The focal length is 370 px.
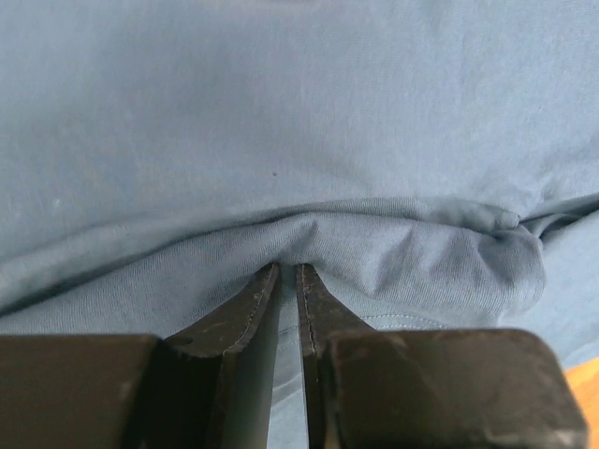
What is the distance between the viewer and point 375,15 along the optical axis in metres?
0.124

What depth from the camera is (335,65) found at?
0.430 ft

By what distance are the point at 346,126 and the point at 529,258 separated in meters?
0.105

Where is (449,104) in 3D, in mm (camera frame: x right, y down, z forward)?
(59, -50, 146)

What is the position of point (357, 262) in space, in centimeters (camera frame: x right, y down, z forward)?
(2.3, 1.4, 15.3)

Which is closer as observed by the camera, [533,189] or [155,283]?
[155,283]

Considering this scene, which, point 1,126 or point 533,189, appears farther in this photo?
point 533,189

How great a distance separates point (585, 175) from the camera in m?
0.167

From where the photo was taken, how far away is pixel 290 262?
14.8cm

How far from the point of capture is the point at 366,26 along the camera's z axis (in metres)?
0.128

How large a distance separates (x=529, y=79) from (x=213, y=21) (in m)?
0.127

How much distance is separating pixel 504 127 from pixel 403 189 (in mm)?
51

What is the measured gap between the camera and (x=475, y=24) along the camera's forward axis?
0.137 m

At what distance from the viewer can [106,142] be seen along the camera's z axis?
0.122m

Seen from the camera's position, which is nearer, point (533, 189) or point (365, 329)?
point (365, 329)

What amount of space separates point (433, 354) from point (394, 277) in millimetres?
133

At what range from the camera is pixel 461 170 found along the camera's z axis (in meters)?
0.158

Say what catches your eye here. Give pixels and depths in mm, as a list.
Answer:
- shirt (282, 123): 133 mm
